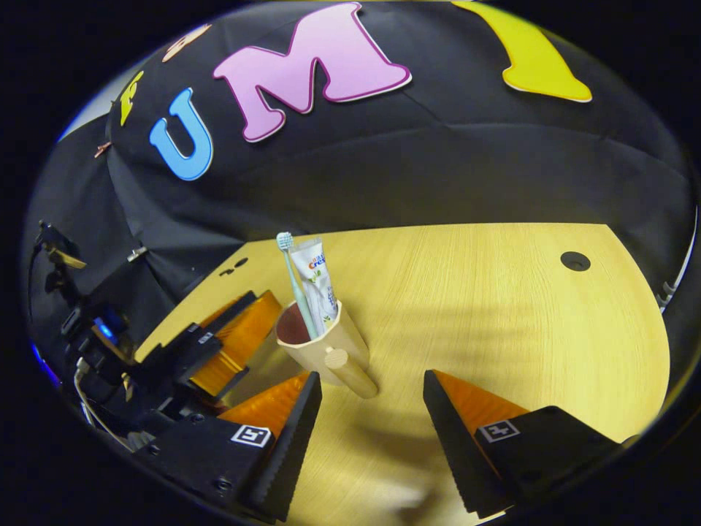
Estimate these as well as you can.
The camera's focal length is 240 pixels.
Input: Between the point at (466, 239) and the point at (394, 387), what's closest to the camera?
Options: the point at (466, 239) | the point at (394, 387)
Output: the point at (394, 387)
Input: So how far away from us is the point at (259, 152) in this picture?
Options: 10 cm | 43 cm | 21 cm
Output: 43 cm
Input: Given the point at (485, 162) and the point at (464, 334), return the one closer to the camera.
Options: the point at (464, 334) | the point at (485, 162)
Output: the point at (464, 334)
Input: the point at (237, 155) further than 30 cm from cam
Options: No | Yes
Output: Yes
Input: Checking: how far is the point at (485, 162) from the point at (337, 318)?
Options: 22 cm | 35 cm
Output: 35 cm
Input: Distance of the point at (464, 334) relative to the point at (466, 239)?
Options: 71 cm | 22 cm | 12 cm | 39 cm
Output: 22 cm
